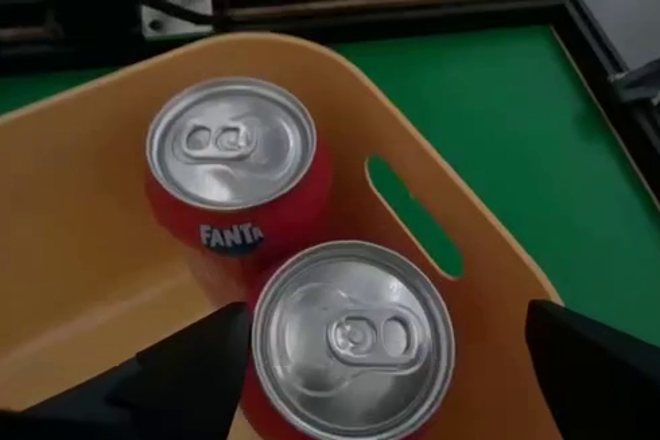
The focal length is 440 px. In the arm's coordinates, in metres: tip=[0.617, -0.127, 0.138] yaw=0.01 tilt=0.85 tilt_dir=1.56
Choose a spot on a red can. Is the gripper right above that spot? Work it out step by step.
Red can: at (352, 353)
Going straight down, the gripper lands at: (376, 329)
Error right in the image ≈ -0.006 m
Error up in the image ≈ -0.006 m
Image right, in the arm's axes = (cos(yaw), sin(yaw)) = (cos(0.01), sin(0.01)) = (1.000, 0.010)
Image up, in the arm's axes = (-sin(yaw), cos(yaw)) = (-0.010, 1.000)
Move = error right · image right + error up · image up = -0.006 · (1.000, 0.010) + (-0.006) · (-0.010, 1.000) = (-0.006, -0.006) m
Goal = tip + move = (0.617, -0.127) + (-0.006, -0.006) = (0.611, -0.133) m
Distance to move = √((-0.006)² + (-0.006)²) = 0.008 m
Lined up (within 0.02 m)? 0.008 < 0.02, so yes
